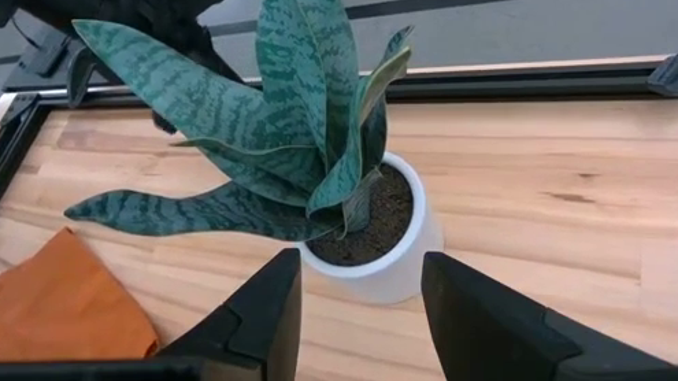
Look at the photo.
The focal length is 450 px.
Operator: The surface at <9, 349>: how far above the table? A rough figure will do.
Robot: 18 mm
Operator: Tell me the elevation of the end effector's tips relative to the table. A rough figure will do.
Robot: 231 mm
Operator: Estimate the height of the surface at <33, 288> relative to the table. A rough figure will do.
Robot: 16 mm
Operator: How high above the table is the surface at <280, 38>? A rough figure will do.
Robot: 204 mm
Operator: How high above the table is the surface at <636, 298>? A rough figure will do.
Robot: 0 mm
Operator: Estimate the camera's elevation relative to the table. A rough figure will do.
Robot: 331 mm
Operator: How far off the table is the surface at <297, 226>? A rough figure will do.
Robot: 129 mm
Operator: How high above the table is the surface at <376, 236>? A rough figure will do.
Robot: 71 mm
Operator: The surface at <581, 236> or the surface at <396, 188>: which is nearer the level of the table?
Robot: the surface at <581, 236>
